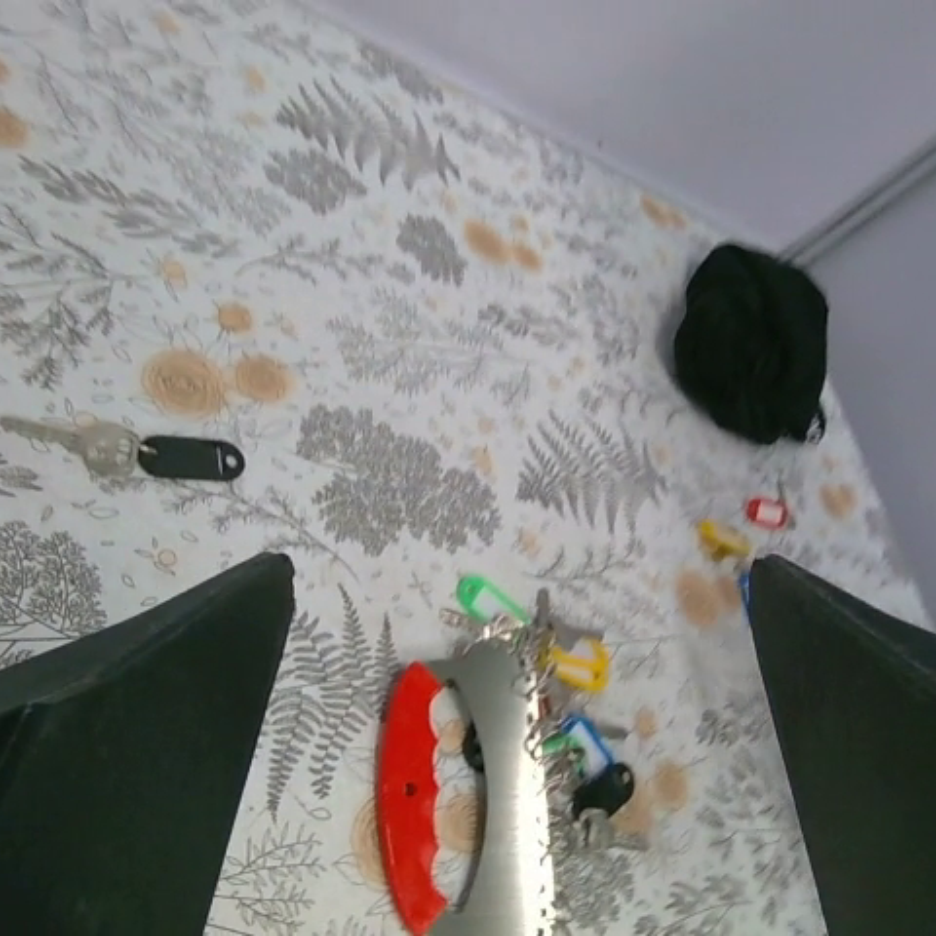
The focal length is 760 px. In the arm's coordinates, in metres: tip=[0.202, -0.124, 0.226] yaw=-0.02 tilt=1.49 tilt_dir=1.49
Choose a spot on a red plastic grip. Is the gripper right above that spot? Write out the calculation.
Red plastic grip: pixel (406, 788)
Where the gripper would land: (185, 777)
Gap right in the image: about 0.098 m
Gap up in the image: about 0.008 m
Image right, in the arm's axes = (cos(yaw), sin(yaw)) = (cos(-0.02), sin(-0.02)) = (1.000, -0.020)
Image up, in the arm's axes = (-sin(yaw), cos(yaw)) = (0.020, 1.000)
Move = gap right * image right + gap up * image up = 0.098 * (1.000, -0.020) + 0.008 * (0.020, 1.000) = (0.098, 0.006) m
Target = tip + move = (0.202, -0.124) + (0.098, 0.006) = (0.300, -0.118) m
Length of the move = sqrt(0.098^2 + 0.006^2) = 0.098 m
Lined up (within 0.02 m)? 0.098 >= 0.02, so no
